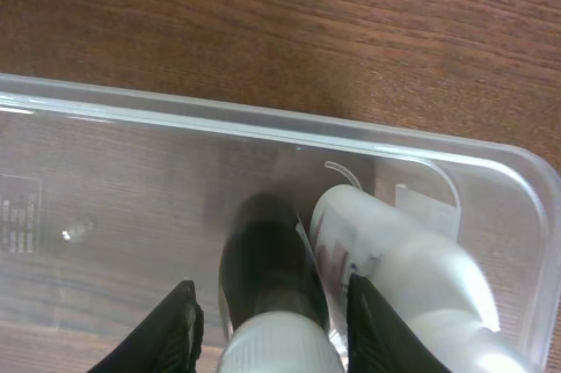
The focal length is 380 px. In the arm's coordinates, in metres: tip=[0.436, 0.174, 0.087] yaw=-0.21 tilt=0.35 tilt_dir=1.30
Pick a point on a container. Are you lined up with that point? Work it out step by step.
Container: pixel (70, 185)
Spot straight below the gripper: (253, 217)
Offset right in the picture ≈ -0.092 m
Offset up in the picture ≈ 0.015 m
Picture right, in the arm's axes = (cos(yaw), sin(yaw)) = (cos(-0.21), sin(-0.21)) = (0.978, -0.208)
Picture up, in the arm's axes = (-sin(yaw), cos(yaw)) = (0.208, 0.978)
Move = offset right × picture right + offset up × picture up = -0.092 × (0.978, -0.208) + 0.015 × (0.208, 0.978) = (-0.087, 0.034) m
New position = tip + move = (0.436, 0.174) + (-0.087, 0.034) = (0.349, 0.208) m
Distance to move = √((-0.087)² + 0.034²) = 0.093 m
Lined up (within 0.02 m)? 0.093 ≥ 0.02, so no
